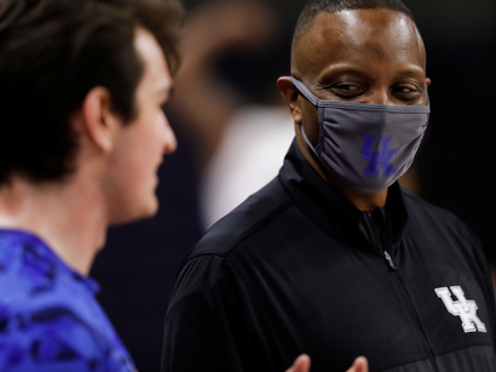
From the viewpoint of this photo, the gray face mask located at [365, 139] is 1.22 m away.
